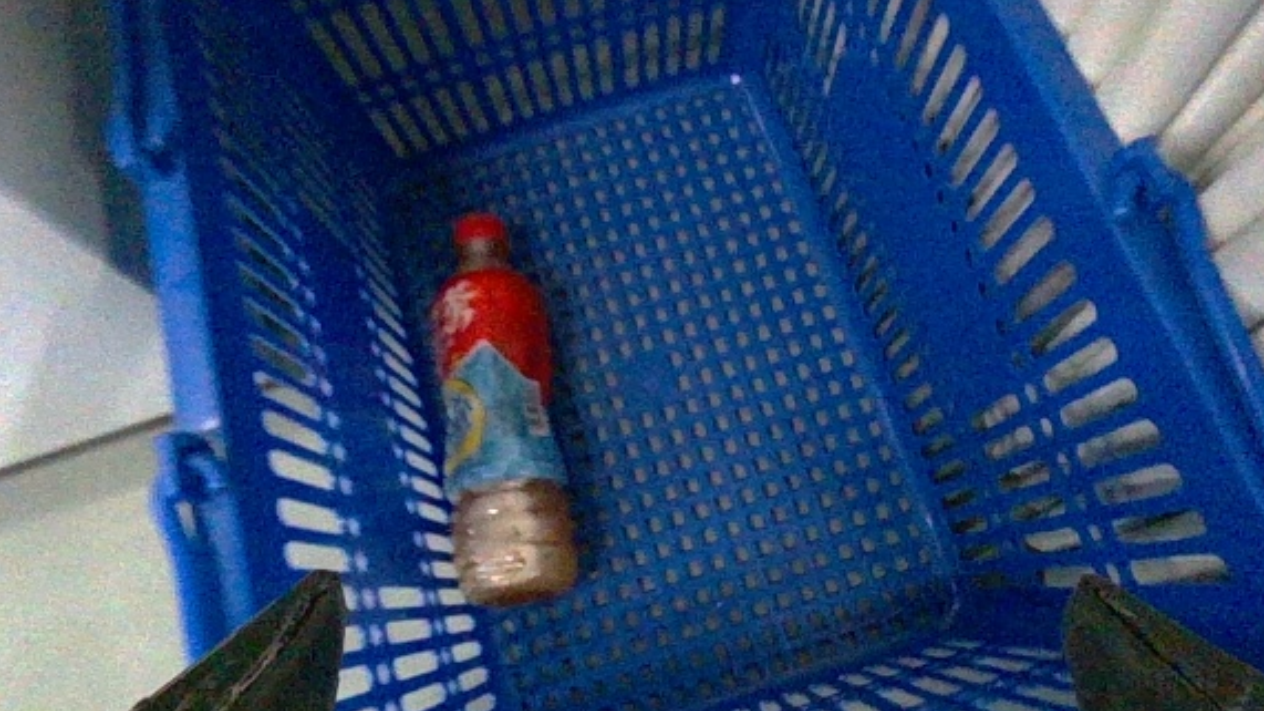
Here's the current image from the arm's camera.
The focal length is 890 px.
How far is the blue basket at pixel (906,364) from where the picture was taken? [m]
0.488m.
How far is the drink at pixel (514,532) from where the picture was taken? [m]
0.449m.
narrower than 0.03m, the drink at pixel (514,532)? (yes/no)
No.
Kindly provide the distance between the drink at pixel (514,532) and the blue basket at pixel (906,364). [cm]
23.3cm.
